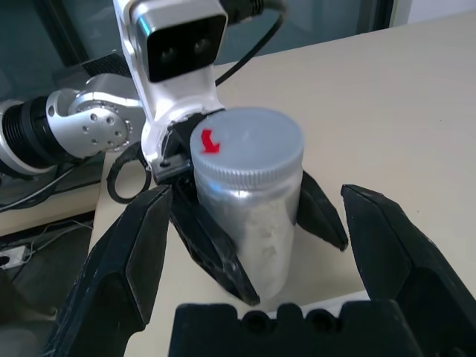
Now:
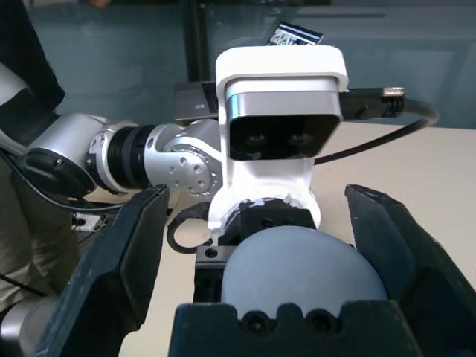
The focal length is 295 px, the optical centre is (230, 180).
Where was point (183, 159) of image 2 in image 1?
[93, 115]
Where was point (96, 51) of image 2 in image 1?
out of view
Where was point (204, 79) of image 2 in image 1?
[83, 61]
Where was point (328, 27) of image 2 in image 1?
out of view
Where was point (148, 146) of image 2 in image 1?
[50, 115]
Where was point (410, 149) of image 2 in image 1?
[297, 70]
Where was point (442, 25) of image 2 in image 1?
out of view
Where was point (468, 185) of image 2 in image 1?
[348, 84]
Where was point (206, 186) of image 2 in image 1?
[124, 135]
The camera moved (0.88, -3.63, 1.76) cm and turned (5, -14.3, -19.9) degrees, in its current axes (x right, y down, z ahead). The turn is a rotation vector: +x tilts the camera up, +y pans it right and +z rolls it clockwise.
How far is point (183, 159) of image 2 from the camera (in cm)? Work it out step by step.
Match in image 1: (93, 115)
Lens distortion: small
Corrected for the turn = (93, 115) rotated by (-5, 14.3, 19.9) degrees = (198, 118)
Disparity in y = 118 − 159 = -41 px
Pixels from centre = 118 − 180 = -62 px
Depth = (focal length × move down − pixels from centre × move ahead) ÷ disparity = (295 × (-3.63) − (-62) × 1.76) ÷ (-41) = (-1070.85 − (-109.12)) ÷ (-41) = -961.73 ÷ (-41) = 23.5 cm
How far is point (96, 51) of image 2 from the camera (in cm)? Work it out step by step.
Match in image 1: out of view, so can't triangulate
Estimated depth ≈ 103.8 cm
